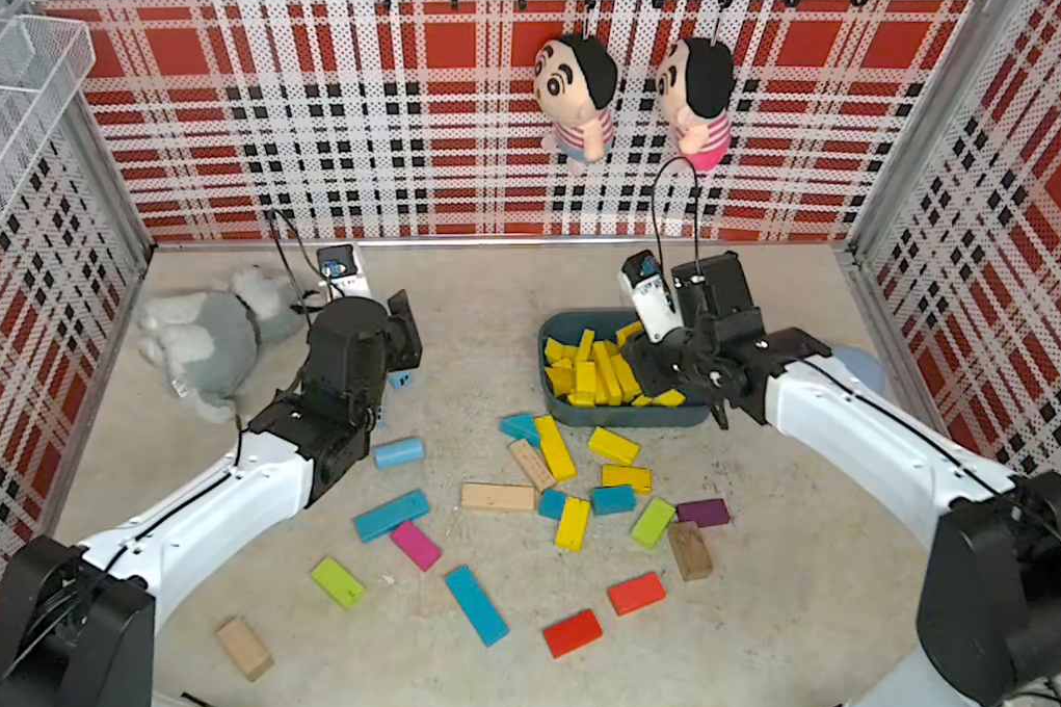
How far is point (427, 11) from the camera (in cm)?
97.6
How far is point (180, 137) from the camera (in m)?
1.123
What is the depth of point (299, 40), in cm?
100.0
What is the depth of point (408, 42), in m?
1.008
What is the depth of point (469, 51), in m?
1.018
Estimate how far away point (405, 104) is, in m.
1.091
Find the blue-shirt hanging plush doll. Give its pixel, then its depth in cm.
(575, 76), 92.2 cm
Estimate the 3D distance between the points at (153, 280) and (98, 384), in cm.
18.2
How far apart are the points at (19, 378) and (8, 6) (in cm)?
45.0
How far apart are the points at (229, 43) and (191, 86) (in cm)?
9.4
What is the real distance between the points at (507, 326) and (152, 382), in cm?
51.3
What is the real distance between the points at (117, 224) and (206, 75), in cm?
30.3
